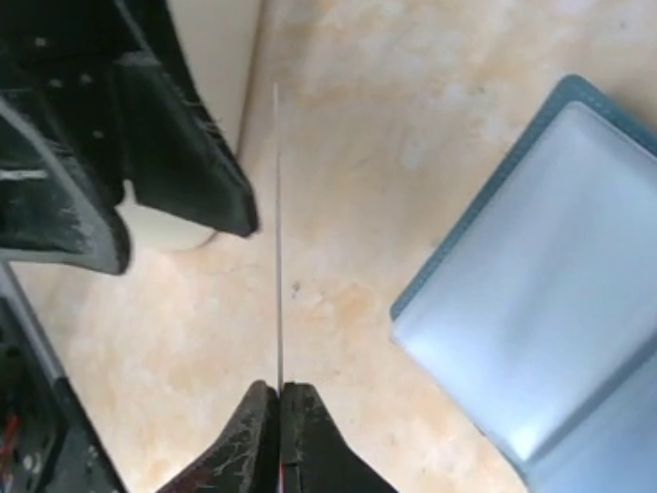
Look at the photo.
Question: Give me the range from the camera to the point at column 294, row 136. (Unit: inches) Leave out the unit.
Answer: 14.8

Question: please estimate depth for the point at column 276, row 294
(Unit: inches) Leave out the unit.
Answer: 14.2

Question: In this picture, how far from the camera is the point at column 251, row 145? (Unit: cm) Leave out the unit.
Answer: 40.4

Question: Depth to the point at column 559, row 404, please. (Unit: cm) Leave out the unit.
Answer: 23.2

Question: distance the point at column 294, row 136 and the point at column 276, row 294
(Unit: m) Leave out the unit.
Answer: 0.078

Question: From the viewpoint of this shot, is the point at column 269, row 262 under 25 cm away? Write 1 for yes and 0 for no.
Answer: 0

